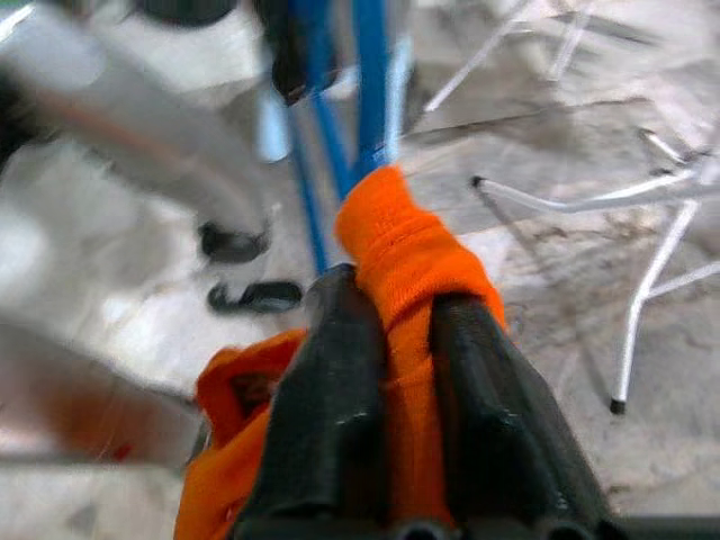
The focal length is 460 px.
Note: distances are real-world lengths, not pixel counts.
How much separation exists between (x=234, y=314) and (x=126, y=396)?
55.9 centimetres

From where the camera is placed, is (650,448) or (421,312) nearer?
(421,312)

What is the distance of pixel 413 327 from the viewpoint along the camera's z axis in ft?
0.225

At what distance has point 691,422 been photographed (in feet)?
3.079

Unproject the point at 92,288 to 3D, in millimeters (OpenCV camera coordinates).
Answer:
(-543, 46, 937)

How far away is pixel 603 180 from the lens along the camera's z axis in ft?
3.823

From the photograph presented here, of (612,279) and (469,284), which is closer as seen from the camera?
(469,284)

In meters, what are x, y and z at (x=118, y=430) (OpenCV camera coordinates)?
(-0.193, 0.133, 0.369)

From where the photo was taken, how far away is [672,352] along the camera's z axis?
99.5cm

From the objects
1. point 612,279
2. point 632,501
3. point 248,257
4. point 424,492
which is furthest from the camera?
point 612,279

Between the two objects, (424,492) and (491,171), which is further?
(491,171)

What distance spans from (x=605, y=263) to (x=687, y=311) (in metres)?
0.207

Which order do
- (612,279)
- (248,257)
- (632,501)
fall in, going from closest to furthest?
(248,257)
(632,501)
(612,279)

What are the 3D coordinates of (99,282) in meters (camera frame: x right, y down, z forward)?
(-0.533, 0.035, 0.942)

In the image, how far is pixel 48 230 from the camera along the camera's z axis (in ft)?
3.204

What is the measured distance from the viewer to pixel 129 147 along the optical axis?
0.393m

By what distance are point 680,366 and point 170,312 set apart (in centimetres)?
108.9

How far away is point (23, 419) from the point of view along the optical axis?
0.290 m

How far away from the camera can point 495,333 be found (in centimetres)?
6.4

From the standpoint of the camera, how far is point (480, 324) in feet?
0.213

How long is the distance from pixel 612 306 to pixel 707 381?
0.790 feet

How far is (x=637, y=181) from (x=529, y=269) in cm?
42.4

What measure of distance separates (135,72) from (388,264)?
384 millimetres
